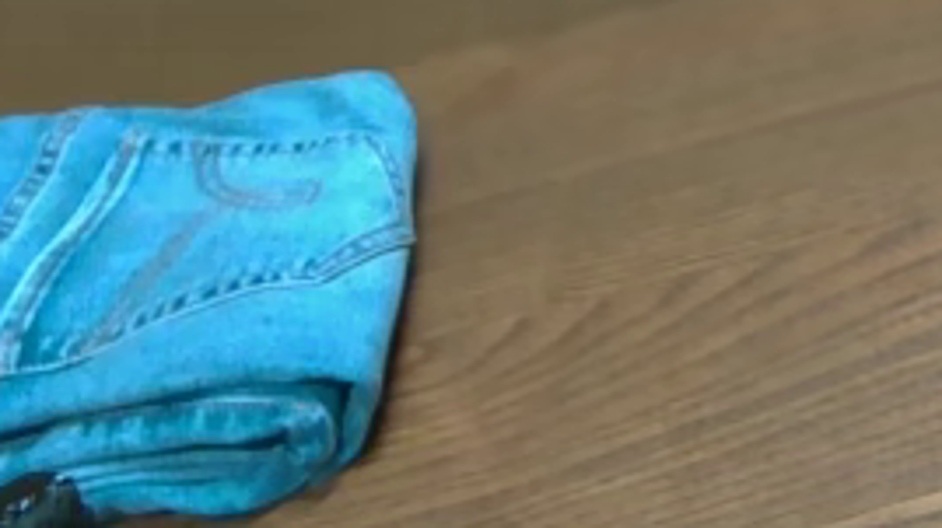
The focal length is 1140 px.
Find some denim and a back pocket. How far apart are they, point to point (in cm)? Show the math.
Denim: at (85, 298), depth ~ 39.8 cm
Back pocket: at (225, 218), depth ~ 42.1 cm
Gap across the image ~ 4.9 cm
Depth gap = 42.1 - 39.8 = 2.3 cm
Straight-line distance = sqrt(gap across the image**2 + depth gap**2) = sqrt(4.9**2 + 2.3**2) = 5.4 cm
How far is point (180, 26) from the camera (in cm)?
60.4
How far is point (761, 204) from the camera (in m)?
0.433
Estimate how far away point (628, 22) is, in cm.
60.2
